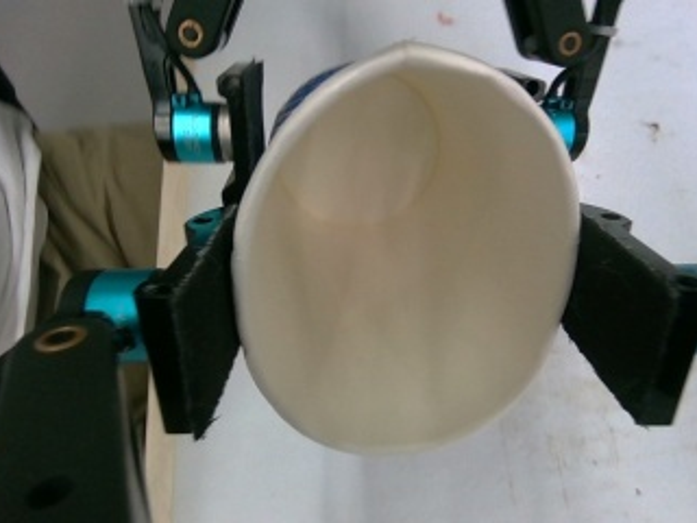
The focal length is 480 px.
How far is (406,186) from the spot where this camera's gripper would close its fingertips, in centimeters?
3.9

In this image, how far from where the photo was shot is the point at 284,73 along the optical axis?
26.8cm

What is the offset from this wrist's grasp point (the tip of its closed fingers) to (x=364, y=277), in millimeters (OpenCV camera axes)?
(-8, -2, 15)

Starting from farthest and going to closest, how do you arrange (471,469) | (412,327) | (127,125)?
1. (127,125)
2. (471,469)
3. (412,327)

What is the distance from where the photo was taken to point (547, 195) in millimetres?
90

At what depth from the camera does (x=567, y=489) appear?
0.200 meters

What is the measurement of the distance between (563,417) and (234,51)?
0.846 feet

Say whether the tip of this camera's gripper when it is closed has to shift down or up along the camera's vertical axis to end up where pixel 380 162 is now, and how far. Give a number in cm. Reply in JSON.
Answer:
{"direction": "up", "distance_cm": 3.5}

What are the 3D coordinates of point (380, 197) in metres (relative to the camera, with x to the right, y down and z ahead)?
(0.009, -0.019, 0.140)

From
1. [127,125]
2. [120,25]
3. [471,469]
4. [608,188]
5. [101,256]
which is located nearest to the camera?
[471,469]

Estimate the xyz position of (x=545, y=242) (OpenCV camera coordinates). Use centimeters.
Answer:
(4.0, -0.4, 9.4)

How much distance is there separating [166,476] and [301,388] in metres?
0.139

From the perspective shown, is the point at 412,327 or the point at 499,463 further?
the point at 499,463

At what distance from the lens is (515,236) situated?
3.96 inches

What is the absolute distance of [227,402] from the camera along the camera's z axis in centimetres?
20.9

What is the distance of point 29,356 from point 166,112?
2.68 inches

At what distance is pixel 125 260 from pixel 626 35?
35.4 cm

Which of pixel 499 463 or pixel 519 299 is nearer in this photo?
pixel 519 299

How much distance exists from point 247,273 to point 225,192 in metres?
0.042

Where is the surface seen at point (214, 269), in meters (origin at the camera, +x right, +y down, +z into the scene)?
(-0.022, 0.001, 0.080)

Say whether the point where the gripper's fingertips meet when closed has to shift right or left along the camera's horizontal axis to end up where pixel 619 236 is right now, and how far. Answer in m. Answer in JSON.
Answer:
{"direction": "right", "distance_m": 0.036}

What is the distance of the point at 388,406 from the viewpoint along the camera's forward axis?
0.330 feet

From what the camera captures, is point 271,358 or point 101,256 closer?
point 271,358

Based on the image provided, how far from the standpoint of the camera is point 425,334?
0.113 m

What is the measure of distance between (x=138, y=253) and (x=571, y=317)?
0.298m

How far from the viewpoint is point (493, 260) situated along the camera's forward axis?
107 millimetres

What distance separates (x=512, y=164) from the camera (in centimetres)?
9.5
